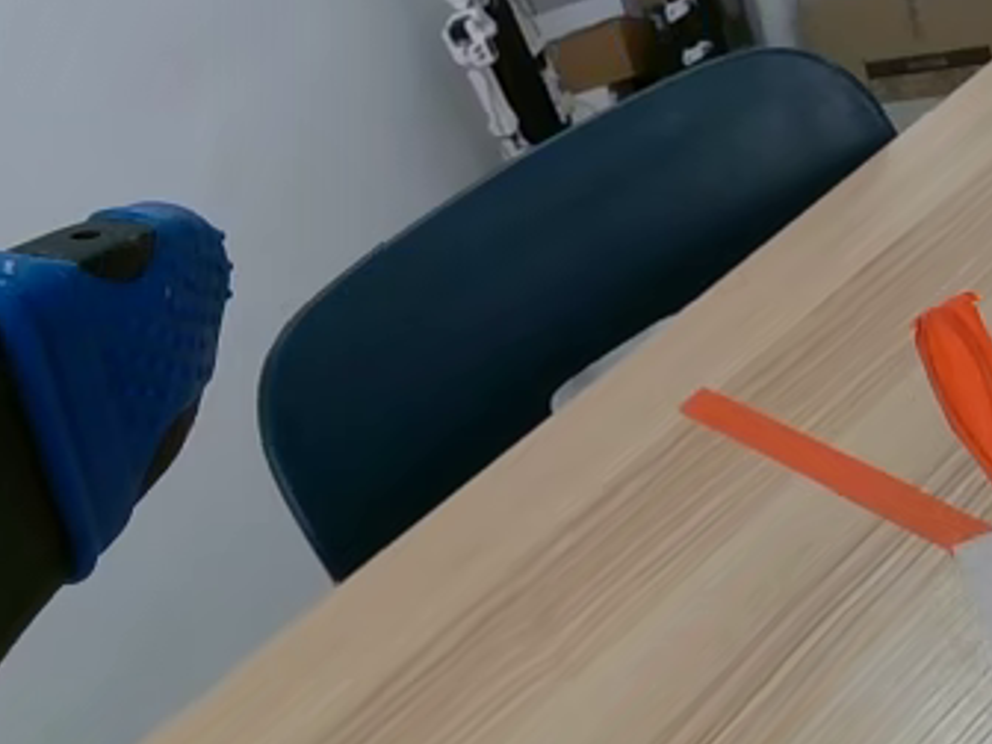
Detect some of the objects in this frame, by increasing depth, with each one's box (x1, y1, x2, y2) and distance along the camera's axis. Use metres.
1. dark blue chair: [257, 50, 895, 579]; 0.691 m
2. cardboard box: [549, 18, 658, 92]; 2.494 m

